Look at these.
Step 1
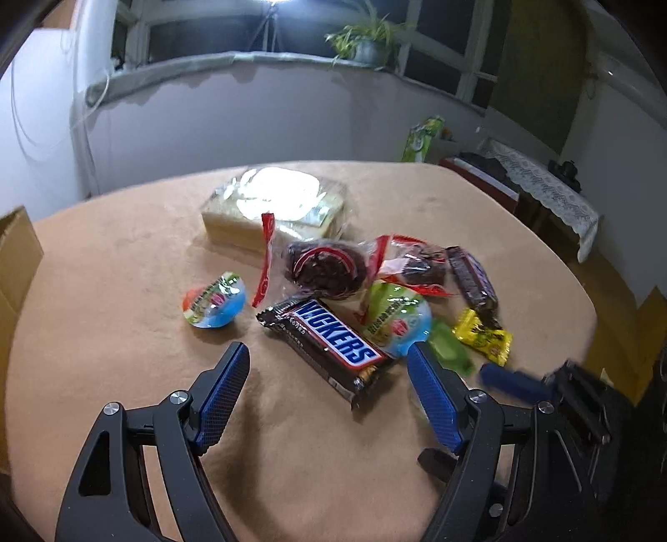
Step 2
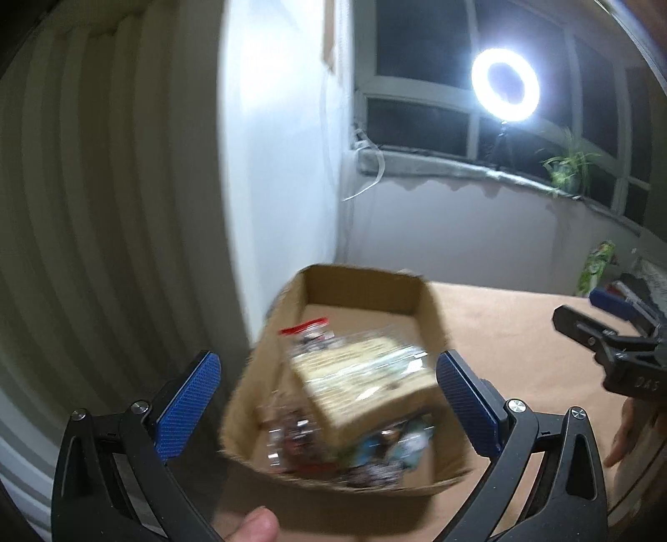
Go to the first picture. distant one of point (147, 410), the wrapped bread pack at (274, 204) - The wrapped bread pack at (274, 204)
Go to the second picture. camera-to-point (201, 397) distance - 8.4 cm
